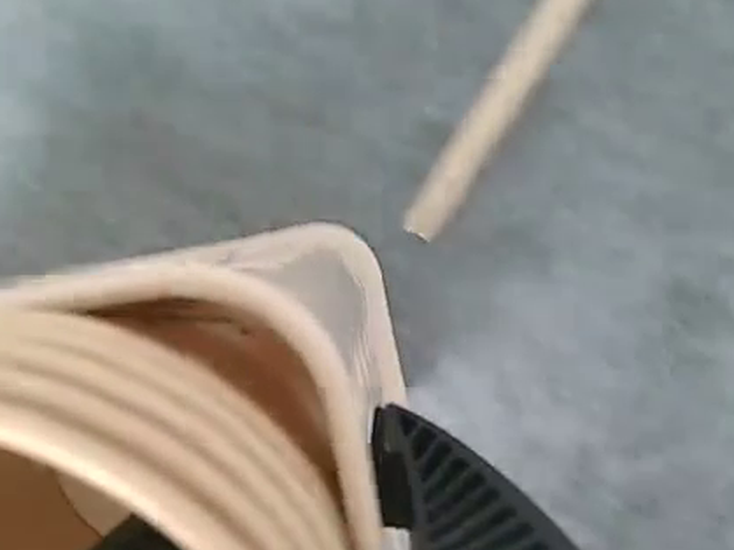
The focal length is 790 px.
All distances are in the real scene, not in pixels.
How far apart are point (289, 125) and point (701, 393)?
0.14 metres

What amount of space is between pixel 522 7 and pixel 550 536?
16.6 cm

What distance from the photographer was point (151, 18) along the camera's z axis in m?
0.23

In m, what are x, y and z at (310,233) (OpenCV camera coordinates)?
(-0.016, -0.012, 0.231)

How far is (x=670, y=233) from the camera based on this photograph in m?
0.23

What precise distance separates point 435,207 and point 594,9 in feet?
0.23

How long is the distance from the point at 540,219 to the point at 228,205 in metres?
0.09

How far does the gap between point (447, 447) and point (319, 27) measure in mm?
143

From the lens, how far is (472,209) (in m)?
0.23

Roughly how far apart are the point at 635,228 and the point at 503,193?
39 millimetres

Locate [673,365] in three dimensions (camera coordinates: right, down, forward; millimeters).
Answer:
(90, 27, 230)

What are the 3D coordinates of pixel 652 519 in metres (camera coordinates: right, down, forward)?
(0.086, 0.074, 0.234)

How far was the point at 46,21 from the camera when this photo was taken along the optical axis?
9.10 inches

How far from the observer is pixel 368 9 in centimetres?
22.5

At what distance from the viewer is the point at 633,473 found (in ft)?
0.76

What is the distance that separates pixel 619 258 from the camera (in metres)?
0.23

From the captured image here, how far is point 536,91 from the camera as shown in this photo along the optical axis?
22.5cm

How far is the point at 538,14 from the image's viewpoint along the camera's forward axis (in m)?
0.22
